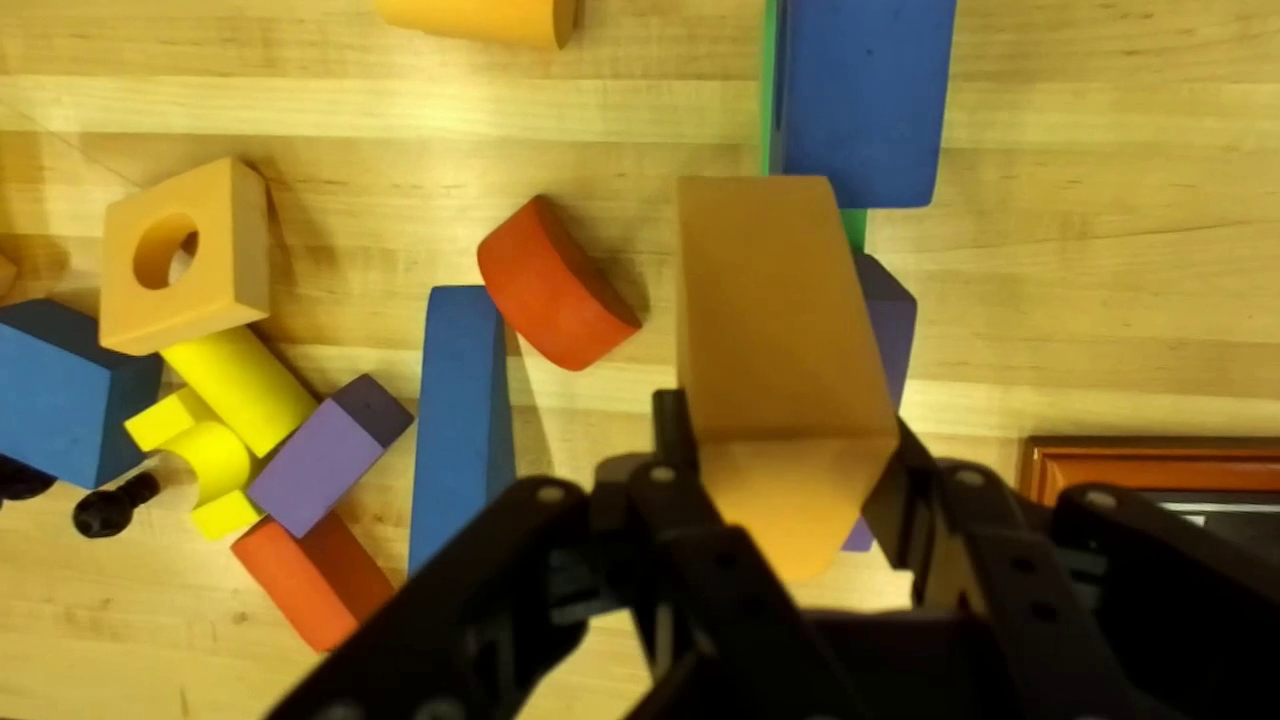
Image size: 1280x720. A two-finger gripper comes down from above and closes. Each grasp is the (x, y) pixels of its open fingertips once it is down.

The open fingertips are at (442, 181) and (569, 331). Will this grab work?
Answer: No

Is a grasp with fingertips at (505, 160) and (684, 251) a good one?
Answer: No

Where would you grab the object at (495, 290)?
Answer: [[482, 227], [637, 342]]

